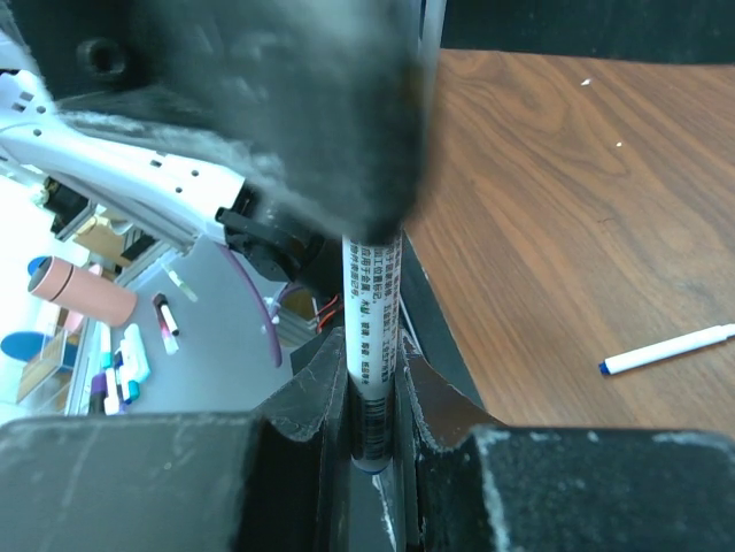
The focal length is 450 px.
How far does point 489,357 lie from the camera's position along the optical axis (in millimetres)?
347

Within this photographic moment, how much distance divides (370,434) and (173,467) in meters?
0.085

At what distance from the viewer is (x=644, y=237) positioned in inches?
12.59

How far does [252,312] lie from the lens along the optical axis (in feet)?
1.771

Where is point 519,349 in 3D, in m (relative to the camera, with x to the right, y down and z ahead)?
(0.107, 0.049, 0.336)

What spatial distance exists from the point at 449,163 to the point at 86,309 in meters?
0.585

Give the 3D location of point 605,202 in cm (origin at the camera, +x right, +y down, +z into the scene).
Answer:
(17.8, -6.2, 34.9)

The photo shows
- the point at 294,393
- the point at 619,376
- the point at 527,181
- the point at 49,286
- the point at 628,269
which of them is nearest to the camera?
the point at 294,393

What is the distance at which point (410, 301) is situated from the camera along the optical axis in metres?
0.420

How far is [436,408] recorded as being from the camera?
84 mm

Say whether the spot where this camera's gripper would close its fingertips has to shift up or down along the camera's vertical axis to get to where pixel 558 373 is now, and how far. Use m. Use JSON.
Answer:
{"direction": "down", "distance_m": 0.044}

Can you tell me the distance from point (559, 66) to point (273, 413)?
18.77 inches

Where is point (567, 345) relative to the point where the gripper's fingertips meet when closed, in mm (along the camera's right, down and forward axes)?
(136, 26, 168)

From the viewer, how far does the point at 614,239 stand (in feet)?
1.088

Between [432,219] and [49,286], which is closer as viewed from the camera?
[432,219]

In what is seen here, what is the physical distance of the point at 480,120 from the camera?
473mm

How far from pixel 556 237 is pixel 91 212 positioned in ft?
4.194

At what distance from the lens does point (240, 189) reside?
14.14 inches

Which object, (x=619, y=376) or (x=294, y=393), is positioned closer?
(x=294, y=393)

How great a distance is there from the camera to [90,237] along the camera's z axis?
1.248 metres

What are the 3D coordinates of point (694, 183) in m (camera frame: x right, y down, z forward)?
(0.225, -0.071, 0.317)

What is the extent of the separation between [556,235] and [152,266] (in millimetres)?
656

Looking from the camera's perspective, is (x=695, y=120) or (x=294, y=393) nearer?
(x=294, y=393)

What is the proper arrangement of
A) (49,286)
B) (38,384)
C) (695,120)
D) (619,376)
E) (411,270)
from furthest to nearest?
(38,384) > (49,286) > (411,270) > (695,120) > (619,376)

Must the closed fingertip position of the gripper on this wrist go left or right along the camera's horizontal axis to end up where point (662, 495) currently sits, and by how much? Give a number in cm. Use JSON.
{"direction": "right", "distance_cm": 2.1}

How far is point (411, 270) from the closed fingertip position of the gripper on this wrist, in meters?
0.290

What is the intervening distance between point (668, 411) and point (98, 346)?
0.778 meters
